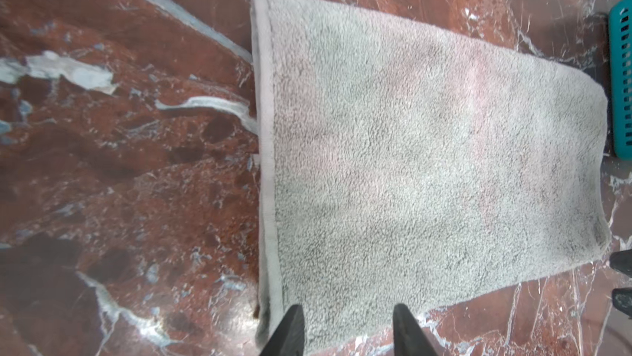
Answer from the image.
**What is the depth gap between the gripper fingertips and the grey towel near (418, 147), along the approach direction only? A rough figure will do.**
About 108 mm.

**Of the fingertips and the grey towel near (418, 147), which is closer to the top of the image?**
The grey towel near (418, 147).

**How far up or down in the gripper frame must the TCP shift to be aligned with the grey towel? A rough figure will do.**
Up by 24 mm.

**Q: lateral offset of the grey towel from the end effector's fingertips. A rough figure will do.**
Right by 52 mm.

